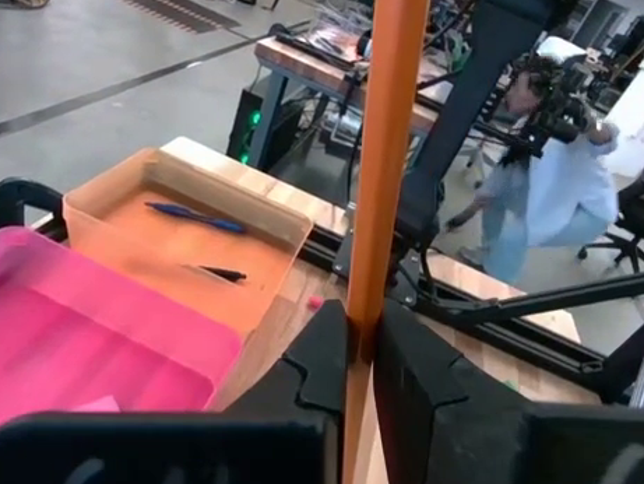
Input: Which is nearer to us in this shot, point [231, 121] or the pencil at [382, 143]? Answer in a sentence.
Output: Depth-wise, of point [231, 121] and the pencil at [382, 143], the nearer is the pencil at [382, 143].
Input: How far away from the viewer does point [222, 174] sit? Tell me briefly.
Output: Point [222, 174] is at a depth of 0.755 m.
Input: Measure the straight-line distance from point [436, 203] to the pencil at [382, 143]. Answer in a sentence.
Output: Point [436, 203] and the pencil at [382, 143] sit about 0.526 m from each other.
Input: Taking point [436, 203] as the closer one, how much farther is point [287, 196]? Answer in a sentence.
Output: The difference in camera distance, point [287, 196] minus point [436, 203], is 0.181 m.
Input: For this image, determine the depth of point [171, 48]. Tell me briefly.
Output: The camera depth at point [171, 48] is 3.757 m.
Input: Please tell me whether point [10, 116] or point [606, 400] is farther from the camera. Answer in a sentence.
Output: Of point [10, 116] and point [606, 400], the one farther from the camera is point [10, 116].
